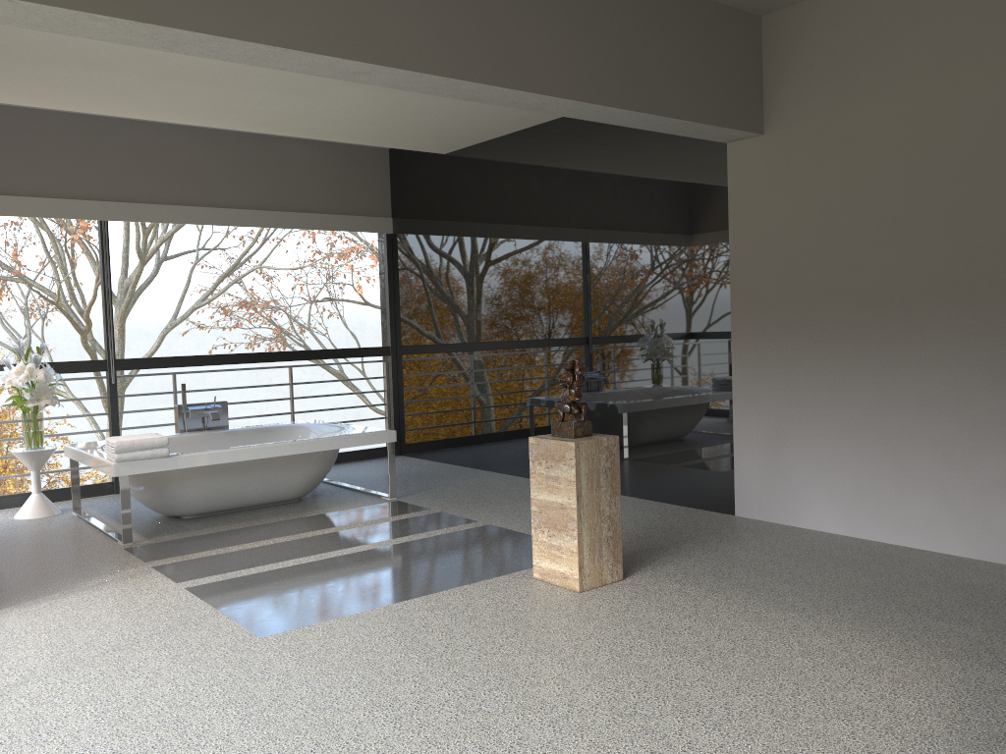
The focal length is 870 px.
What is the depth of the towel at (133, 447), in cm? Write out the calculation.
Edge pixels: (105, 450), (168, 444)
Real span ≈ 39.3 cm
Span in pixels = √((168 − 105)² + (450 − 444)²) = 63 px
Distance from the camera = focal length × real span ÷ span in pixels = 870 × 39.3 ÷ 63 = 542.7 cm
